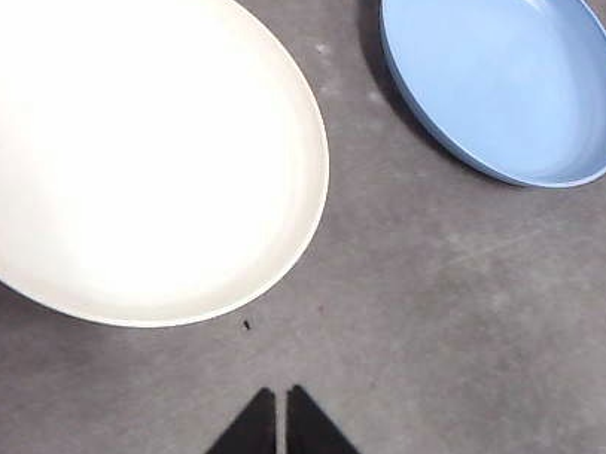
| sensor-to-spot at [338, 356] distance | 35.2cm |
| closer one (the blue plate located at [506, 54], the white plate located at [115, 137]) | the white plate |
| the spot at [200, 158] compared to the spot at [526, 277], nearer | the spot at [200, 158] |
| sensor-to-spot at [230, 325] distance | 33.6cm |
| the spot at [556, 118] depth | 48.8cm |
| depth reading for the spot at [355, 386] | 34.9cm |
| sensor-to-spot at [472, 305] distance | 39.9cm |
